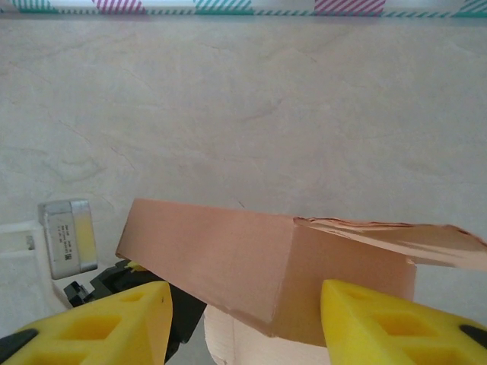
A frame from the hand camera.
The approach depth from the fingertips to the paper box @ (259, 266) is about 0.010m.
